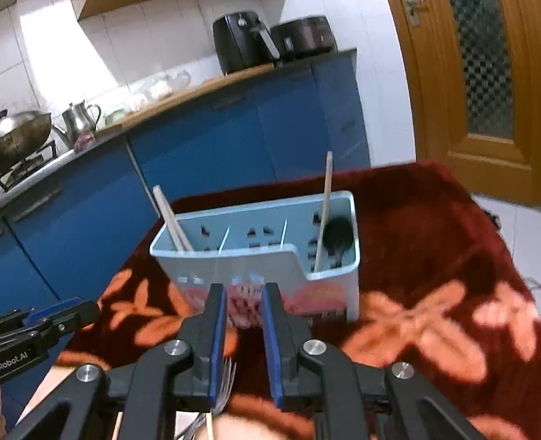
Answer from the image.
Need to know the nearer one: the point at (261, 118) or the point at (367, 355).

the point at (367, 355)

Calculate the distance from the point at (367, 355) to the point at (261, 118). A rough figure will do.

90 cm

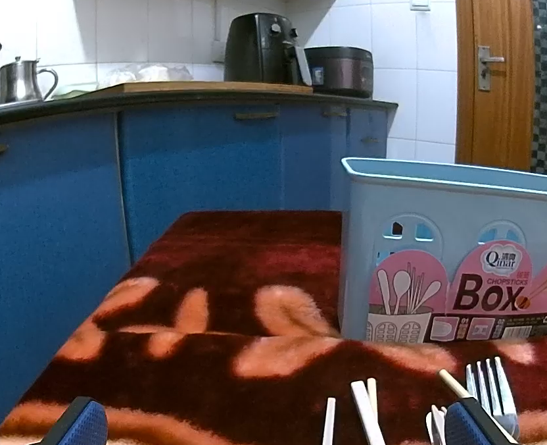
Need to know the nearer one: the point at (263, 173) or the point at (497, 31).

the point at (263, 173)

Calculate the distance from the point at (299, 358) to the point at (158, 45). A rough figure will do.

128 cm

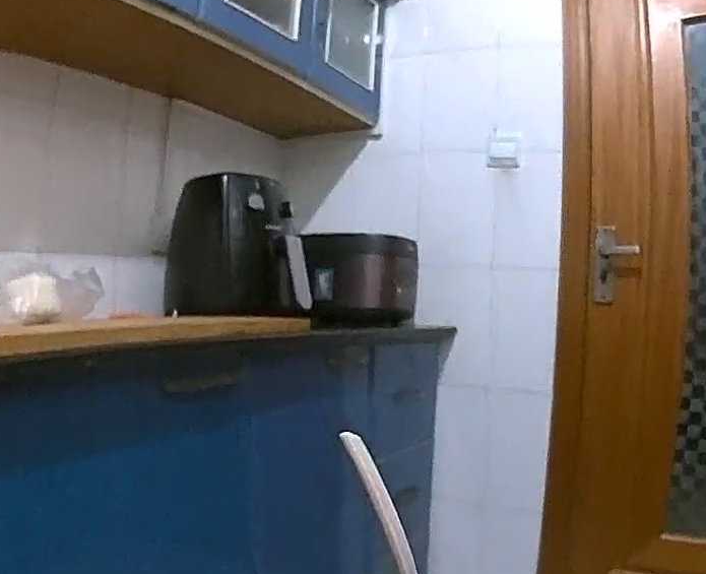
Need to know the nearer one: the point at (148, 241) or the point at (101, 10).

the point at (101, 10)

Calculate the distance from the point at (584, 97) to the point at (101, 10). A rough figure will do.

108 cm

